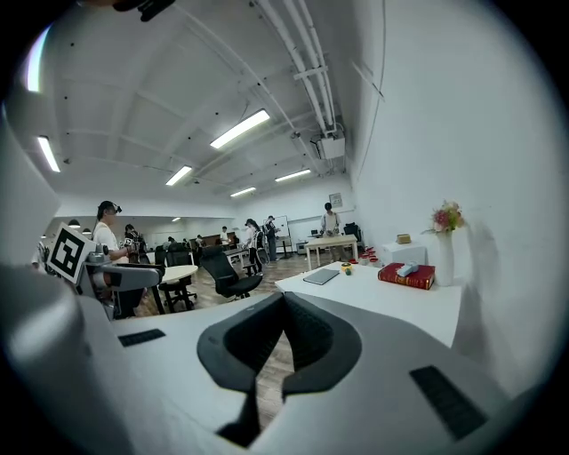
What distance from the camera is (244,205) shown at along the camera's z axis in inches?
270.78

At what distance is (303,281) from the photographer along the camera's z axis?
0.854 metres

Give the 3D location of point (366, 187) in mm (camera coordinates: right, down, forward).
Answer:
(1752, -806, 2451)

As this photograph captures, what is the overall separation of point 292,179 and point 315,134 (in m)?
2.718

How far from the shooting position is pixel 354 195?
15.054ft

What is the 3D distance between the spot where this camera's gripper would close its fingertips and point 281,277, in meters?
3.300

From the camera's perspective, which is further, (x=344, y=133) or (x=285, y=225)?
(x=285, y=225)

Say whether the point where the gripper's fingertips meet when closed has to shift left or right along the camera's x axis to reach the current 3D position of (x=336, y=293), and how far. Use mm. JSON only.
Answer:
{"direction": "right", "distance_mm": 283}

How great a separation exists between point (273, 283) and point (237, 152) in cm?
362.1

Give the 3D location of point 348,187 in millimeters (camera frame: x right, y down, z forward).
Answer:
(2662, -1570, 4976)

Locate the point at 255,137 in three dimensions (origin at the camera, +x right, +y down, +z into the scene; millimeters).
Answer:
(-662, -2243, 3004)

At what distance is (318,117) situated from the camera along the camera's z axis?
181.2cm

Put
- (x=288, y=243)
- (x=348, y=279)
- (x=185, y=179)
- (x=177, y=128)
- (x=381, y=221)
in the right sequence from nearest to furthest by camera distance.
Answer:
(x=348, y=279), (x=381, y=221), (x=177, y=128), (x=185, y=179), (x=288, y=243)

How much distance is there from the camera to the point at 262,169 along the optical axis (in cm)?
479.0

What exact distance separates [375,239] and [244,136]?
3.919m

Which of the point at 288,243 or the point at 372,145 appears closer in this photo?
the point at 372,145

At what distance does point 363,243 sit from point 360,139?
11.262 ft

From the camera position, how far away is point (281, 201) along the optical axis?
612.0 cm

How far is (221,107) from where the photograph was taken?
82.81 inches

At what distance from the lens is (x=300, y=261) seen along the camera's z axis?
14.535 ft

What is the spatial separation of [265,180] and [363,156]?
14.139 feet

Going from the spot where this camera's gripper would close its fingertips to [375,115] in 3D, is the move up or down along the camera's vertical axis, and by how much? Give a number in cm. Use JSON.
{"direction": "up", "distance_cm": 126.1}

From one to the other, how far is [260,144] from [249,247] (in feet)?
8.974

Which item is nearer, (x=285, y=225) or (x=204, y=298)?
(x=204, y=298)

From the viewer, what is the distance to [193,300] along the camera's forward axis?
88.34 inches

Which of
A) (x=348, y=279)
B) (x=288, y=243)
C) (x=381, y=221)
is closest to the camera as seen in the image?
(x=348, y=279)

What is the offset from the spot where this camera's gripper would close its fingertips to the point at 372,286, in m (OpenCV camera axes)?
(0.474, 0.258, 0.472)
